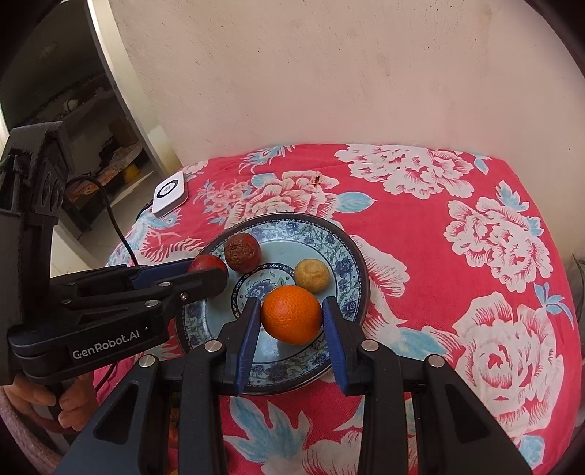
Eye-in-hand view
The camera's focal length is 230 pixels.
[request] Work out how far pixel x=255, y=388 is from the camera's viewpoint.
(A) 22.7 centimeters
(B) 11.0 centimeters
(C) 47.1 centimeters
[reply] (B)
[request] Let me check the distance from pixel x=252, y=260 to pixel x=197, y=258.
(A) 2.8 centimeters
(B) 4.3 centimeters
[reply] (B)
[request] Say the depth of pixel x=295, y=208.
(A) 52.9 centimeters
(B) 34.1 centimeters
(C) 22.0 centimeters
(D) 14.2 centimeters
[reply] (C)
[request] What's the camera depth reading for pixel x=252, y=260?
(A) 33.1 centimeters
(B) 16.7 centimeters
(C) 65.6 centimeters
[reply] (B)
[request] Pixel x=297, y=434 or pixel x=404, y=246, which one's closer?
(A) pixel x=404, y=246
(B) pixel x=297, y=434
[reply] (B)
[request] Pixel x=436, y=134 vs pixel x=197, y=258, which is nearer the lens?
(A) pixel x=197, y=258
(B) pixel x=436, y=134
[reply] (A)
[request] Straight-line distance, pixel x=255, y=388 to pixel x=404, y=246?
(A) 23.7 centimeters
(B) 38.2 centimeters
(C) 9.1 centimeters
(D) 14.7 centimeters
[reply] (D)
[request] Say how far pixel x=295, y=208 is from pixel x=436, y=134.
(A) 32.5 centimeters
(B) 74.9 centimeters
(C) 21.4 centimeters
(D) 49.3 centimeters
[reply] (C)
